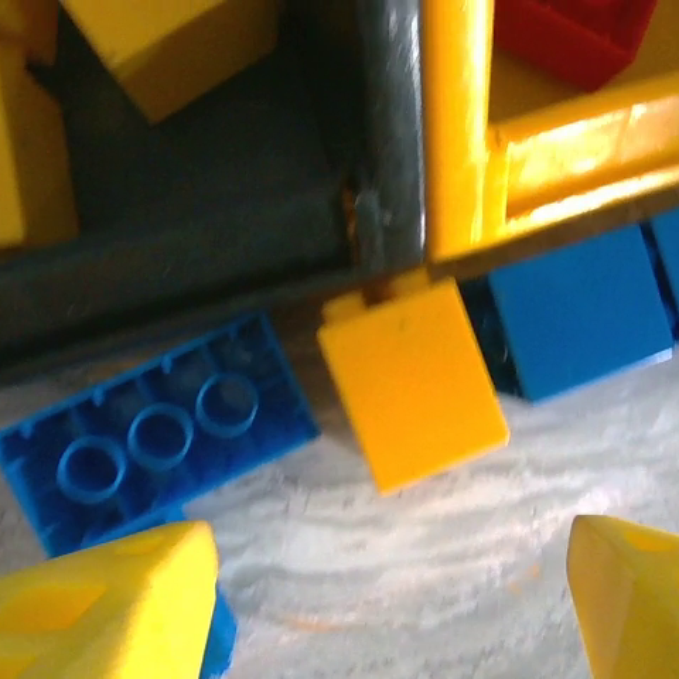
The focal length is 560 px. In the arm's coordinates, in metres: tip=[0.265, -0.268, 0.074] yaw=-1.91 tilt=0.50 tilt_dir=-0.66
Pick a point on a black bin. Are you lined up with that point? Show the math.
Black bin: pixel (136, 318)
Where the gripper would land: (353, 475)
Error right in the picture: about -0.046 m
Error up in the picture: about 0.041 m
Picture right, in the arm's axes = (cos(yaw), sin(yaw)) = (cos(-1.91), sin(-1.91)) = (-0.333, -0.943)
Picture up, in the arm's axes = (-sin(yaw), cos(yaw)) = (0.943, -0.333)
Move = error right * picture right + error up * picture up = -0.046 * (-0.333, -0.943) + 0.041 * (0.943, -0.333) = (0.054, 0.030) m
Goal = tip + move = (0.265, -0.268) + (0.054, 0.030) = (0.319, -0.238) m
Length of the move = sqrt(0.054^2 + 0.030^2) = 0.062 m
Lined up (within 0.02 m)? 0.062 >= 0.02, so no
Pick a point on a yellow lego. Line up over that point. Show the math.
Yellow lego: pixel (410, 384)
Where the gripper would land: (353, 475)
Error right in the picture: about 0.010 m
Error up in the picture: about 0.027 m
Picture right, in the arm's axes = (cos(yaw), sin(yaw)) = (cos(-1.91), sin(-1.91)) = (-0.333, -0.943)
Picture up, in the arm's axes = (-sin(yaw), cos(yaw)) = (0.943, -0.333)
Move = error right * picture right + error up * picture up = 0.010 * (-0.333, -0.943) + 0.027 * (0.943, -0.333) = (0.022, -0.018) m
Goal = tip + move = (0.265, -0.268) + (0.022, -0.018) = (0.287, -0.286) m
Length of the move = sqrt(0.022^2 + (-0.018)^2) = 0.028 m
Already lined up (within 0.02 m)? 0.028 >= 0.02, so no
